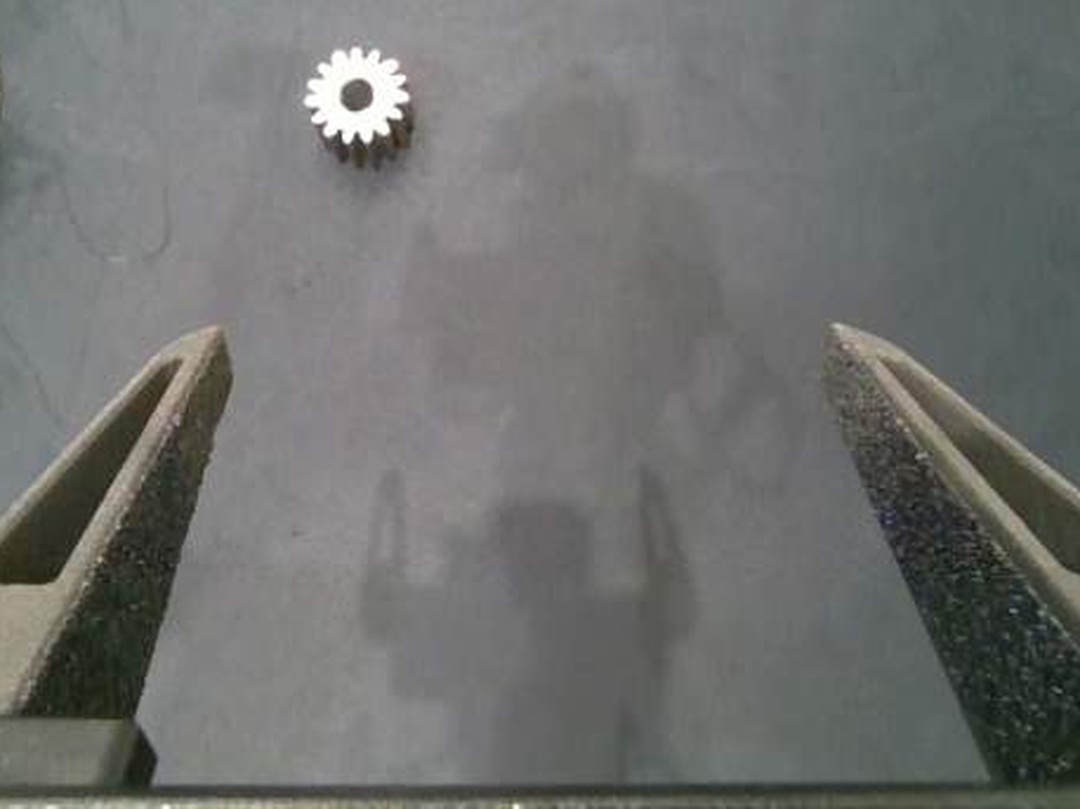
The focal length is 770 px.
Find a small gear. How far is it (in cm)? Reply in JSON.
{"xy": [361, 100], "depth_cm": 32.3}
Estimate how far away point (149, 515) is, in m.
0.093
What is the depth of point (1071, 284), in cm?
31.4
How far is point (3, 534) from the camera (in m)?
0.085
